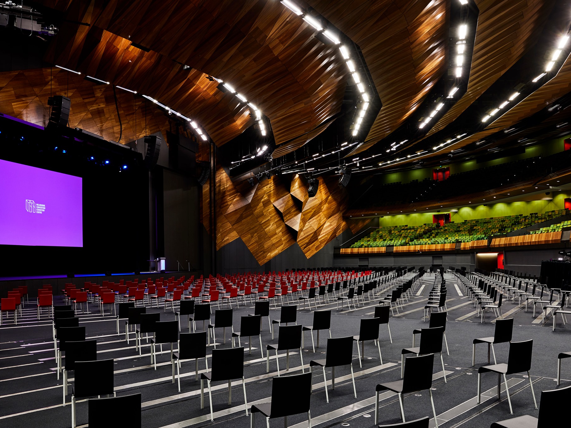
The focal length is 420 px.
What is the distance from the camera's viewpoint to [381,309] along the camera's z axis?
7590 millimetres

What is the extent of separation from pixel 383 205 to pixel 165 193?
24.4 metres

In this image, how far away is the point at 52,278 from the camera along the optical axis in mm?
17351

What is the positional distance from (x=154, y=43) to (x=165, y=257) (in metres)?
15.4

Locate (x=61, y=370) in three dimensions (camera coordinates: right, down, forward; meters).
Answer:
(-3.28, 2.30, 6.15)

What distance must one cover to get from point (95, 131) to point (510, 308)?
17570mm

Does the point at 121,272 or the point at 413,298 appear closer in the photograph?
the point at 413,298

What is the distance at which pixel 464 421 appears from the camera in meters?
4.08

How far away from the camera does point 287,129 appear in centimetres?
1743

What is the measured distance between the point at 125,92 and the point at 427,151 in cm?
2088

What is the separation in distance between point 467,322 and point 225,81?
9.42m

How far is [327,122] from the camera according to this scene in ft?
60.6

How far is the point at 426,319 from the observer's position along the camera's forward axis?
10768 mm

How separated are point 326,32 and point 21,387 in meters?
8.98

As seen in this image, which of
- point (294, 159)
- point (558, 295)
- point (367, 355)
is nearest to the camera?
point (367, 355)

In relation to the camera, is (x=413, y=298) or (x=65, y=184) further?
(x=65, y=184)

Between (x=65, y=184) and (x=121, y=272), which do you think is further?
(x=121, y=272)

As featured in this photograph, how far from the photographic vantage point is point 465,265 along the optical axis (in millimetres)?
34892

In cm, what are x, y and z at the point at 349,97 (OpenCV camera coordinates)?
(247, -454, 1649)

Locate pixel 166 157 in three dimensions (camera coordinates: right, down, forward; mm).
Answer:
(-6663, -3141, 23554)

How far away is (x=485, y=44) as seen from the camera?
40.4 feet

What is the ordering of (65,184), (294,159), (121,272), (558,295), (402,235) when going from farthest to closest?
(402,235), (294,159), (121,272), (65,184), (558,295)

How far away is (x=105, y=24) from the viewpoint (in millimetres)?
9779
